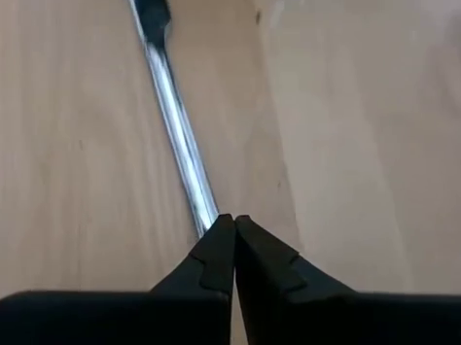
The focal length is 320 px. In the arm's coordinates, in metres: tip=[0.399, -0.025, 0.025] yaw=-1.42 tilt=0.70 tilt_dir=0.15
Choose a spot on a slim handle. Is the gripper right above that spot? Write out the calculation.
Slim handle: at (195, 179)
Going straight down, the gripper lands at: (229, 237)
Offset right in the picture: about -0.015 m
Offset up in the picture: about 0.025 m
Picture right, in the arm's axes = (cos(yaw), sin(yaw)) = (cos(-1.42), sin(-1.42)) = (0.150, -0.989)
Picture up, in the arm's axes = (-sin(yaw), cos(yaw)) = (0.989, 0.150)
Move = offset right * picture right + offset up * picture up = -0.015 * (0.150, -0.989) + 0.025 * (0.989, 0.150) = (0.022, 0.019) m
New position = tip + move = (0.399, -0.025) + (0.022, 0.019) = (0.421, -0.006) m
Length of the move = sqrt(0.022^2 + 0.019^2) = 0.029 m
Lined up (within 0.02 m)? 0.029 >= 0.02, so no
